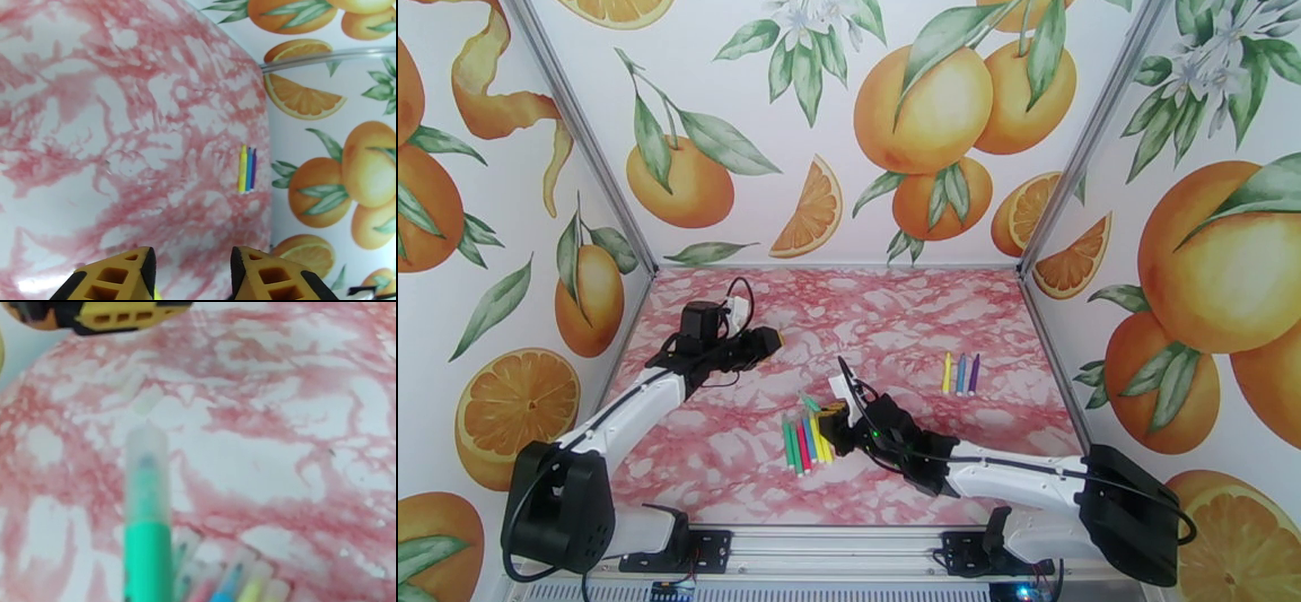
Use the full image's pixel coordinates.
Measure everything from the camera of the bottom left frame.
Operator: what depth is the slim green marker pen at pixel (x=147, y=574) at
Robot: approx. 3.4 in
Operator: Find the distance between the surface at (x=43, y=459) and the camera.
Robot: approx. 14.5 in
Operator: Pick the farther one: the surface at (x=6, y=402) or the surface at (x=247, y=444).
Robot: the surface at (x=6, y=402)
